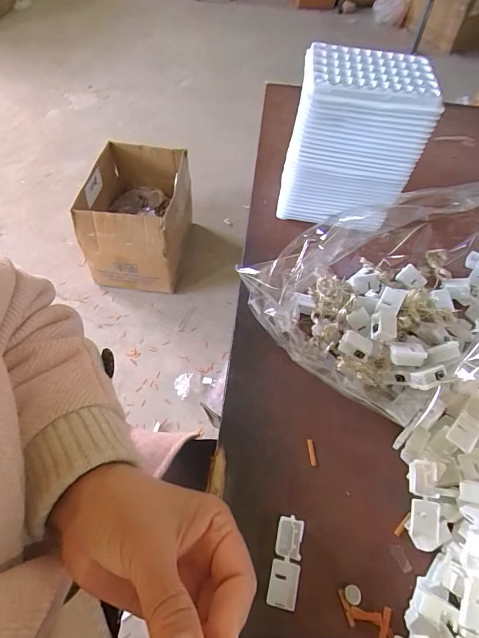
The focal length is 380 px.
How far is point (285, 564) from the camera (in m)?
0.273
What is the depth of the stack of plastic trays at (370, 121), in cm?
43.2
